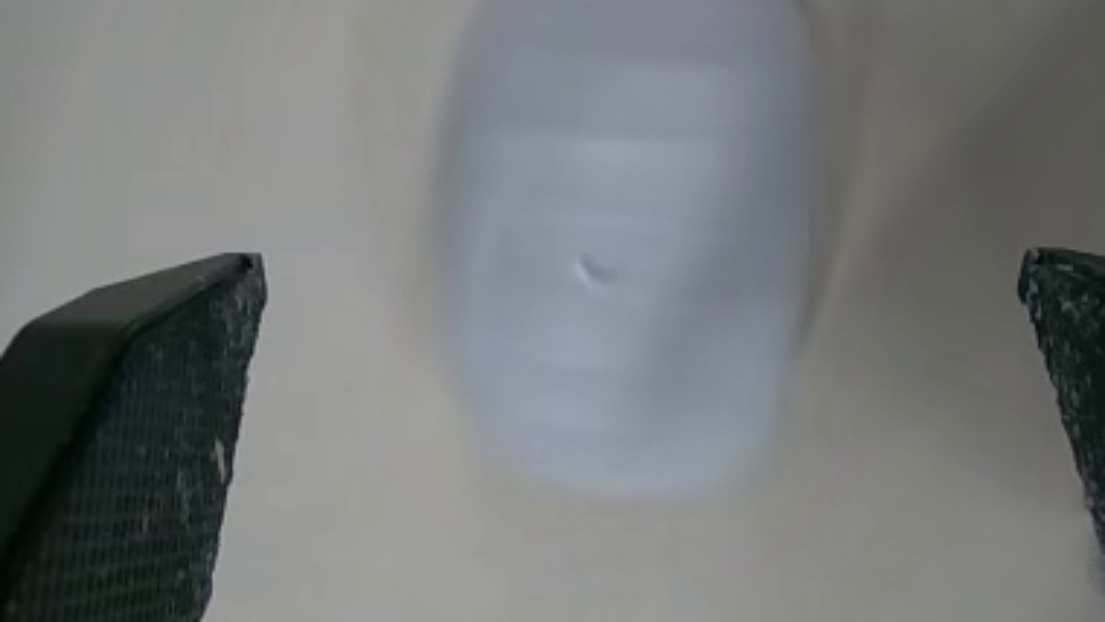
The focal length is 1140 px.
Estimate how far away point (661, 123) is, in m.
0.119
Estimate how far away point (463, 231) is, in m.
0.126
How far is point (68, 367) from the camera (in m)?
0.069
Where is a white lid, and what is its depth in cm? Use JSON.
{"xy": [623, 254], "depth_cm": 11.8}
